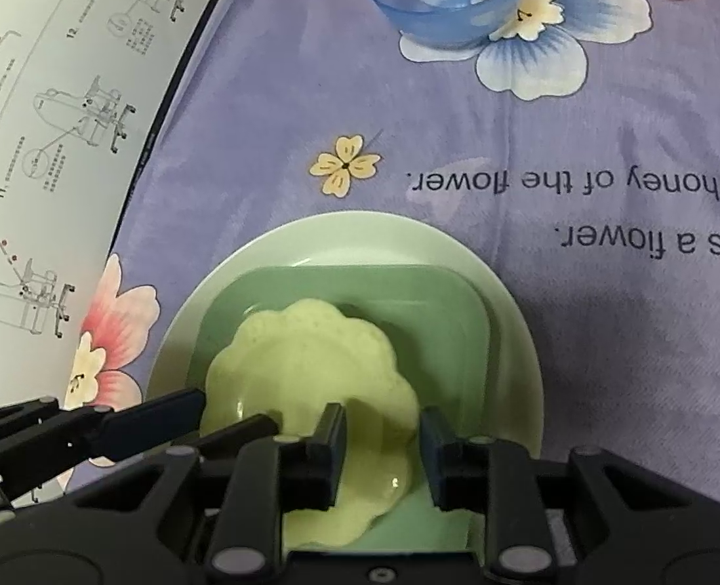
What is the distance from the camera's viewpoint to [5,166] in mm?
282

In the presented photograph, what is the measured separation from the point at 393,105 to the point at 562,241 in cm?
13.3

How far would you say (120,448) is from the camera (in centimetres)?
16.6

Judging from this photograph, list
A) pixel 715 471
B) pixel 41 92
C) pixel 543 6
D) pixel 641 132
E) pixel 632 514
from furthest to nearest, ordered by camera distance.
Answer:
pixel 41 92 > pixel 543 6 > pixel 641 132 > pixel 715 471 > pixel 632 514

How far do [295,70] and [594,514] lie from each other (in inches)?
12.89

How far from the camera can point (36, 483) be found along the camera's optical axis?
0.452 ft

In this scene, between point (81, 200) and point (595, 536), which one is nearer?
point (595, 536)

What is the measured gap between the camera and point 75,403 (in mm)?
286

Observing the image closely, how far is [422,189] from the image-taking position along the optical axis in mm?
242

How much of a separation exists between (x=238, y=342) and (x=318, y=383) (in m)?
0.04

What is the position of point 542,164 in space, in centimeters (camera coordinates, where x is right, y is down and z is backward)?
(9.0, -6.3, -22.3)

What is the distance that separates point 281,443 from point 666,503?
75mm

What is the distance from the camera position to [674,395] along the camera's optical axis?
6.45 inches

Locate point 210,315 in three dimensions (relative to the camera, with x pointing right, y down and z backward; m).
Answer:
(-0.075, 0.011, -0.236)

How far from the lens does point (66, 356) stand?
0.33 meters

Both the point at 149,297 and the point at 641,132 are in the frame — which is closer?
the point at 641,132

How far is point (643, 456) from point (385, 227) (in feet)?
0.49

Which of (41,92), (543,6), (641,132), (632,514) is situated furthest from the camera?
(41,92)

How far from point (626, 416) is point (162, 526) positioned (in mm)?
172

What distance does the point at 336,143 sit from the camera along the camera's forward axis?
0.905ft

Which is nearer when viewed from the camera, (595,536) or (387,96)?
(595,536)

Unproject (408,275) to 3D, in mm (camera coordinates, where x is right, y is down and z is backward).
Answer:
(21, -8, -211)

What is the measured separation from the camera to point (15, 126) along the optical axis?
282mm
